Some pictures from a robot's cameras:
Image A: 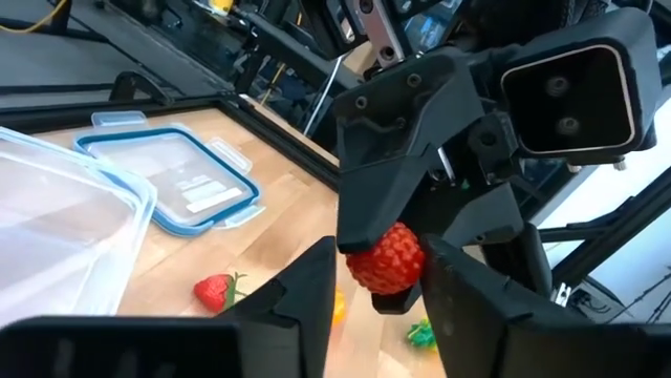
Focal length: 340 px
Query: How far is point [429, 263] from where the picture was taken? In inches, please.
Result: 3.3 inches or so.
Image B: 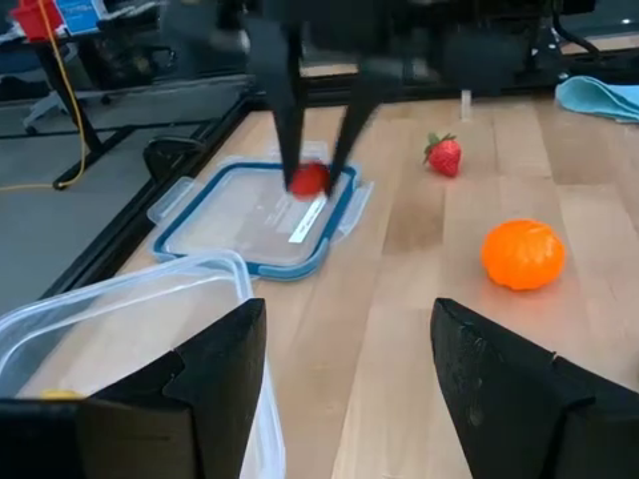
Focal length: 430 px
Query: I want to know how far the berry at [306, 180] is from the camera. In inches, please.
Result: Looks like 10.1 inches.
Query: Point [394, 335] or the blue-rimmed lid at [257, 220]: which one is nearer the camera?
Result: Point [394, 335] is the nearer one.
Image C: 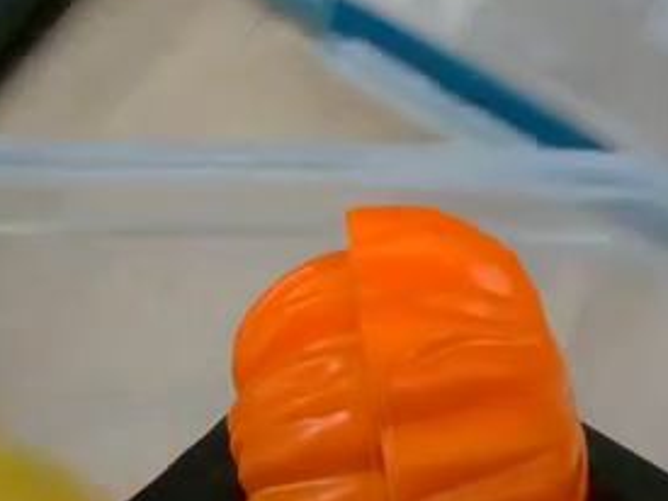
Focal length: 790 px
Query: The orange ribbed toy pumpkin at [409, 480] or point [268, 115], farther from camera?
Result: It's point [268, 115].
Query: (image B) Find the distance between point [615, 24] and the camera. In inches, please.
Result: Close to 26.4 inches.
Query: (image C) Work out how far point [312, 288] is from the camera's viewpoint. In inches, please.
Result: 3.3 inches, roughly.
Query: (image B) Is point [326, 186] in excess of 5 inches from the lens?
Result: yes
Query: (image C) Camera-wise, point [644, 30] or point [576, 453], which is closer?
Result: Point [576, 453] is closer.
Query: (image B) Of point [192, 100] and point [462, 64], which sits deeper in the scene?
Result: Point [192, 100].
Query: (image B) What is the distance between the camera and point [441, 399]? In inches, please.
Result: Approximately 9.8 inches.
